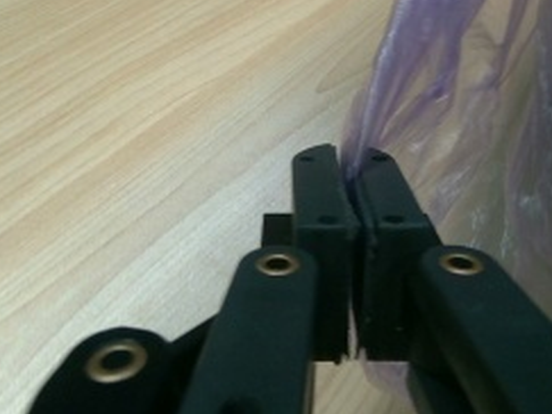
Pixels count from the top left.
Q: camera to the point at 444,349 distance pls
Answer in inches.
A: 2.6 in or so.
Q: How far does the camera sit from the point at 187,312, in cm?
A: It's about 18.4 cm away.
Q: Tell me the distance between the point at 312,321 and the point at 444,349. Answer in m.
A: Approximately 0.019 m.
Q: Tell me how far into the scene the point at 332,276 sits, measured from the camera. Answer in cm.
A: Estimated at 8.6 cm.
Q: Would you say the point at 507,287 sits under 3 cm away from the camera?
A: No
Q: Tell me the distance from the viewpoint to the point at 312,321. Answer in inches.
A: 2.5 in or so.
